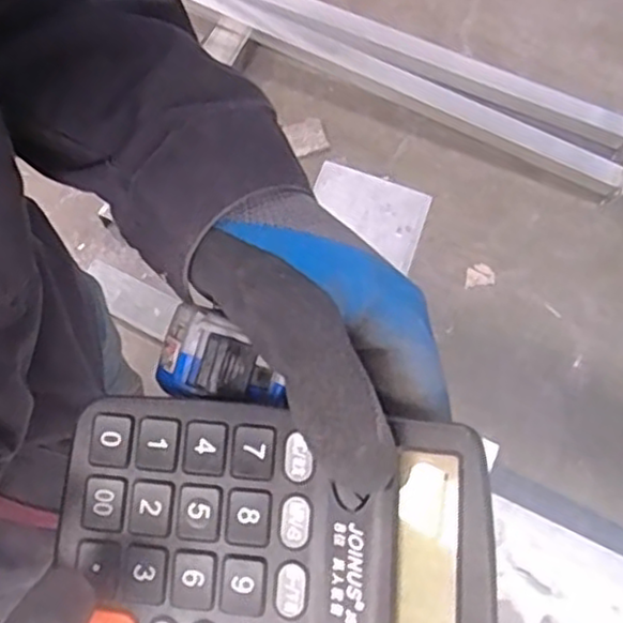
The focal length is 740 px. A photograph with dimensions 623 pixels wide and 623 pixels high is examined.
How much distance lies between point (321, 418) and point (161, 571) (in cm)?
7.8

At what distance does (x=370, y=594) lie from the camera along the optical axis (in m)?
0.26

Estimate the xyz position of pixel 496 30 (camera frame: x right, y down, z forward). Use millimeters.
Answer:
(408, -632, 1641)

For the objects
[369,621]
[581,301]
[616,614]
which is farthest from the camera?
[581,301]

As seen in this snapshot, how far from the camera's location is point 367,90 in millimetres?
1486

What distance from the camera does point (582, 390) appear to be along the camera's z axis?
1.45 m

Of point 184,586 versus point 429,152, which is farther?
point 429,152

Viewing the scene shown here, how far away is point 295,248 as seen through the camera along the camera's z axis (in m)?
0.27

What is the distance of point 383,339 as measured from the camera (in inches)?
10.86

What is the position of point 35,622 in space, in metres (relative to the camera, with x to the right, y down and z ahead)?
(-0.074, 0.082, 0.199)

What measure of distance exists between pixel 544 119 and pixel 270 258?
135.3 centimetres

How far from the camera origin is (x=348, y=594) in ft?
0.84

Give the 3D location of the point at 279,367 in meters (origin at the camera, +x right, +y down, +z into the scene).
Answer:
(-0.011, 0.018, 0.250)

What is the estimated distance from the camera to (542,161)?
149.4cm

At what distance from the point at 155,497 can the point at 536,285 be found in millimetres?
1314

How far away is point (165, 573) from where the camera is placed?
0.26 m

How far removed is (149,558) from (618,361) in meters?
1.33

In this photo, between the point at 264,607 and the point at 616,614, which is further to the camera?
the point at 616,614

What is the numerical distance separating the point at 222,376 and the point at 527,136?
134.1 centimetres

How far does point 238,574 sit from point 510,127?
136.7 centimetres

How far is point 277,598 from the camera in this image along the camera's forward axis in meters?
0.26

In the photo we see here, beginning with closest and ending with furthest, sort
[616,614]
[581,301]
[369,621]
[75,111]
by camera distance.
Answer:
[369,621] < [75,111] < [616,614] < [581,301]

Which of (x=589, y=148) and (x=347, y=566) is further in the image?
(x=589, y=148)
